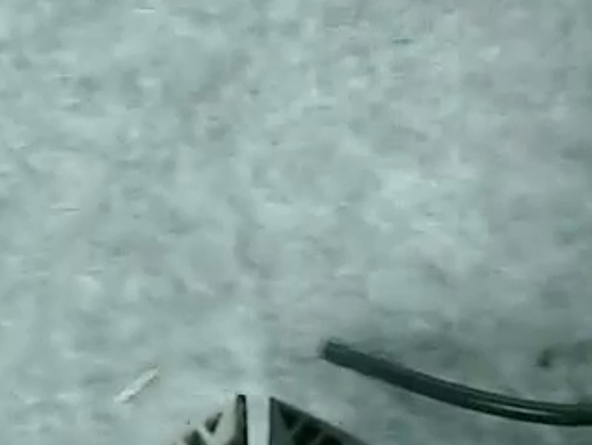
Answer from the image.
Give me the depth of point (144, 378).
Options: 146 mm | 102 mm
146 mm
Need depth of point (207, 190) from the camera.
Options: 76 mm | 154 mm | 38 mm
154 mm
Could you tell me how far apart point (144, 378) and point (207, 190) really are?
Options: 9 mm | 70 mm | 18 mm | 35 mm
35 mm
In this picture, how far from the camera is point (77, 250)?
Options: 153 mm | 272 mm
153 mm
